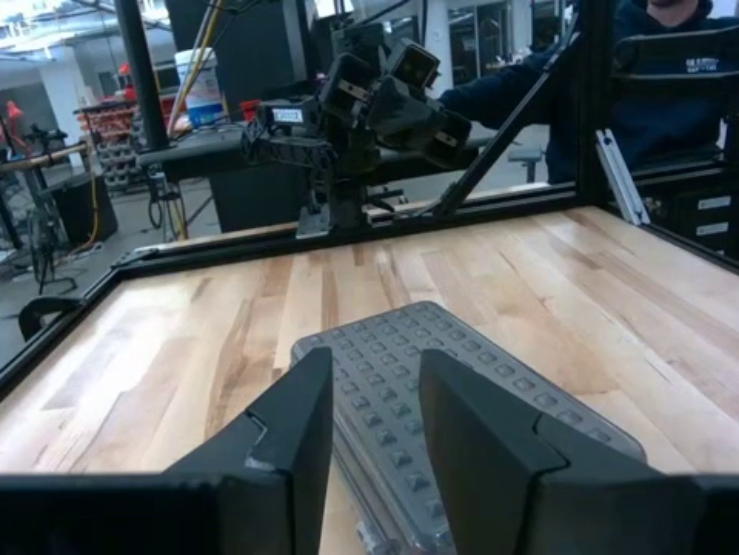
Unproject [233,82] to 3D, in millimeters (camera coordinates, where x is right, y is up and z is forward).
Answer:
(-377, 537, 1350)

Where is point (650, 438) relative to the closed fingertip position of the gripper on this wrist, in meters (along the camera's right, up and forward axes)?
(0.178, -0.083, 0.221)

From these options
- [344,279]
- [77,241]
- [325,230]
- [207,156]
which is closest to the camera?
[344,279]

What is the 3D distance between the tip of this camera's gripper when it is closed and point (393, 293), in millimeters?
470

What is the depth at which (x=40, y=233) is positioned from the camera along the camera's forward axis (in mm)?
3446

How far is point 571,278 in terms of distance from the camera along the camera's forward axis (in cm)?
55.7

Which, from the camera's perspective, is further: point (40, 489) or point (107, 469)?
point (107, 469)

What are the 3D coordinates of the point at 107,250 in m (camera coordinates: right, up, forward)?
(-1.999, 0.205, 3.636)

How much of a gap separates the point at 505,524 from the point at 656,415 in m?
0.34

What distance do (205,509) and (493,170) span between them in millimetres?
857

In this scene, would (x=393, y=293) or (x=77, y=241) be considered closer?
(x=393, y=293)

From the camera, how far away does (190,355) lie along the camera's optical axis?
50.5 cm

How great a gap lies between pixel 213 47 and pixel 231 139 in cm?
39.5

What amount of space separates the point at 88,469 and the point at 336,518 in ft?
0.66

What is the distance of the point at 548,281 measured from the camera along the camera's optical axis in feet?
1.83

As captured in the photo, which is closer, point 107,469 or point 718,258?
point 107,469

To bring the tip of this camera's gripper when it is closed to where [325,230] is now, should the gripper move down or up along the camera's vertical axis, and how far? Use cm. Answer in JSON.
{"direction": "up", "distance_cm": 9.2}

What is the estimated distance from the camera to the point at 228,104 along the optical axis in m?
1.37

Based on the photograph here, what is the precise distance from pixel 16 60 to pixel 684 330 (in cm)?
545.0

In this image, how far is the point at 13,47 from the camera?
419.2cm

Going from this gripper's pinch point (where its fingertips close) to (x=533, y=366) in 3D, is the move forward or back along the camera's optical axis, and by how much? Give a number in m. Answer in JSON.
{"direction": "forward", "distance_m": 0.313}

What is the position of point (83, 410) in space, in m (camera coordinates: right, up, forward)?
(-0.259, -0.121, 0.430)

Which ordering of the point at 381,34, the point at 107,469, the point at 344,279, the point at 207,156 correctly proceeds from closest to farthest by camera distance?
the point at 107,469 → the point at 381,34 → the point at 344,279 → the point at 207,156

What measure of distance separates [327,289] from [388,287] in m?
0.08

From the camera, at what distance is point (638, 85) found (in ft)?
2.38

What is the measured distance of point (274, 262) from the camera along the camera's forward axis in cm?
72.0

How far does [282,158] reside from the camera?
75.0cm
